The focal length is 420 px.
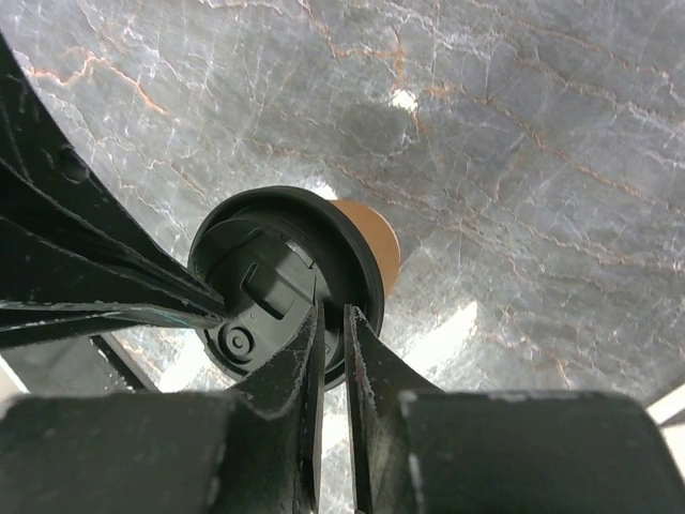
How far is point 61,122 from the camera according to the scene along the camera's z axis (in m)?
0.326

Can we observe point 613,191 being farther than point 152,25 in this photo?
No

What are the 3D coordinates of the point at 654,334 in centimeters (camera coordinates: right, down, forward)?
(15.5, 3.8, 20.4)

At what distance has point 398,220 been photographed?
0.241m

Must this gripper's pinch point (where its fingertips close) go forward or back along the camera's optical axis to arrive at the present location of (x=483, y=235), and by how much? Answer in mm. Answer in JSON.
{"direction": "forward", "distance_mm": 76}

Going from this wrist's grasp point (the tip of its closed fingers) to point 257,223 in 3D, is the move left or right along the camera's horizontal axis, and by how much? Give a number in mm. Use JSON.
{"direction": "left", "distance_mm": 28}

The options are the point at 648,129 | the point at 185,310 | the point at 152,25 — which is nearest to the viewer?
the point at 185,310

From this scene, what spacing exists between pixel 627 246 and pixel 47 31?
1.351ft

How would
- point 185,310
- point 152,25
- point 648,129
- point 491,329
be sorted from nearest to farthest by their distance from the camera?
point 185,310
point 648,129
point 491,329
point 152,25

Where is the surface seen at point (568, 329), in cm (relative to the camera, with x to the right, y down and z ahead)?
(12.0, 3.7, 21.8)

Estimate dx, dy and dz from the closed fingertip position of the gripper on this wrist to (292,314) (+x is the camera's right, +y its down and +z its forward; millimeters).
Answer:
(-16, 0, 9)

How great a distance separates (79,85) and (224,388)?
32.9 centimetres

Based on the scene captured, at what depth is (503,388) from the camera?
9.38 inches

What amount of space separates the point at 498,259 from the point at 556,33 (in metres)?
0.112

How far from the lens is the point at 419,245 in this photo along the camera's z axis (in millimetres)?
239

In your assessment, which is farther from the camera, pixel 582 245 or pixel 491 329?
pixel 491 329

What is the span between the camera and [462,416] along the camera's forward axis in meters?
0.039

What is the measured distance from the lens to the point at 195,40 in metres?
0.267

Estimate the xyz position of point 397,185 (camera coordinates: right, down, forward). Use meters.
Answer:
(0.032, -0.041, 0.237)

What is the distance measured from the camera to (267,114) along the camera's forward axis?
258mm

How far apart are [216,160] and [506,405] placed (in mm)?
274

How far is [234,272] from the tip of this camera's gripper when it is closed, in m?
0.044

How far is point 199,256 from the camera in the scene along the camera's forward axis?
16.4 cm

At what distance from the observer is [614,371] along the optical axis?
0.702 ft

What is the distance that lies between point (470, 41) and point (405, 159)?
0.066m

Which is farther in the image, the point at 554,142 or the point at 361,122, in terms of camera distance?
the point at 361,122

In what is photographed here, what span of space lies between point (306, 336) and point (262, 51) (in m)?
0.204
